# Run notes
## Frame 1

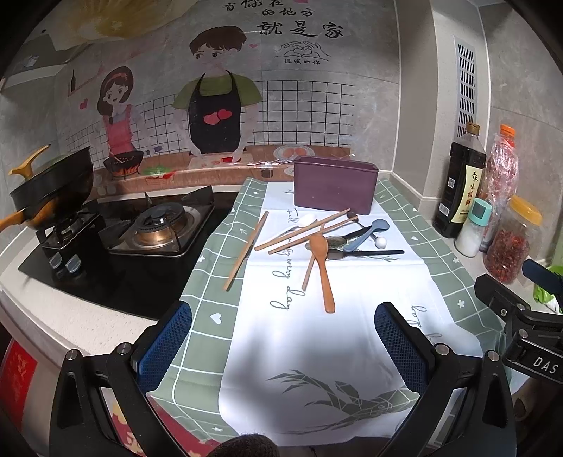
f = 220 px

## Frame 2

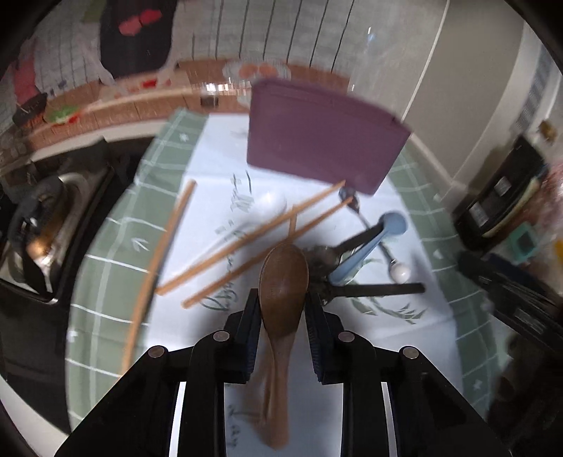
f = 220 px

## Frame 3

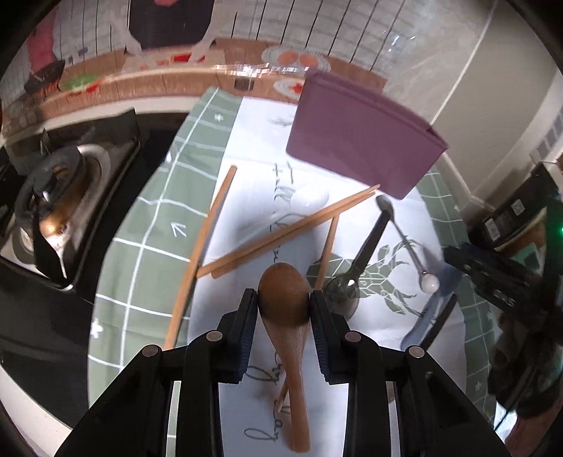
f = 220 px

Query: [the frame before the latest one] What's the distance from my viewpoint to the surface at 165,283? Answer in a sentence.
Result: Looking through the camera, the surface at 165,283 is about 0.162 meters away.
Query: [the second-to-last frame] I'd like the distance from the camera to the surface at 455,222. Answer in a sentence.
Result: The camera is separated from the surface at 455,222 by 0.285 meters.
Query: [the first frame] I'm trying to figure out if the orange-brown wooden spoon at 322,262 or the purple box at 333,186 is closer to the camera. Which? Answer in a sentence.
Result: Out of the orange-brown wooden spoon at 322,262 and the purple box at 333,186, closest to the camera is the orange-brown wooden spoon.
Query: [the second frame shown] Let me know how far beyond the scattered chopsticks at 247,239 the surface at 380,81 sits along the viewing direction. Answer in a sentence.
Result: Depth-wise, the surface at 380,81 exceeds the scattered chopsticks at 247,239 by 0.100 meters.
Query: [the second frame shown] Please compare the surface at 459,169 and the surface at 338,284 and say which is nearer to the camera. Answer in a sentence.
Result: Of the two, the surface at 459,169 and the surface at 338,284, the one nearest the camera is the surface at 338,284.
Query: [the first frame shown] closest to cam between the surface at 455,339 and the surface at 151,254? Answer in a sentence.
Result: Of the surface at 455,339 and the surface at 151,254, the shallower in depth is the surface at 455,339.
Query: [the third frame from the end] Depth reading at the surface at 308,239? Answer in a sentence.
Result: The camera sees the surface at 308,239 at a depth of 0.392 meters.
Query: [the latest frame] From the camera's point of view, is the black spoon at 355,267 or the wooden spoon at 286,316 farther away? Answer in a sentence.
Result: As for the wooden spoon at 286,316 and the black spoon at 355,267, the farther away is the black spoon.
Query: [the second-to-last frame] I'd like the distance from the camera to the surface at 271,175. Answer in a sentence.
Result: From where the picture was taken, the surface at 271,175 is about 0.261 meters away.
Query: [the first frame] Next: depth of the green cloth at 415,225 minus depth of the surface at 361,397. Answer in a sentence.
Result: The additional distance from the camera to the green cloth at 415,225, beyond the surface at 361,397, is 0.271 meters.
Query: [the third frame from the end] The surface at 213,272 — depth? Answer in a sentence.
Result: The surface at 213,272 appears at a camera distance of 0.304 meters.
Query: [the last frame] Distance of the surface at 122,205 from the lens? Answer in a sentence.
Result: Seen from the camera, the surface at 122,205 lies at a depth of 0.169 meters.
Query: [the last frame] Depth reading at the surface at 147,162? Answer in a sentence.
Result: The surface at 147,162 lies at roughly 0.202 meters from the camera.
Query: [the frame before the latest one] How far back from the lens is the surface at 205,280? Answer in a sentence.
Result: The surface at 205,280 is at a depth of 0.172 meters.
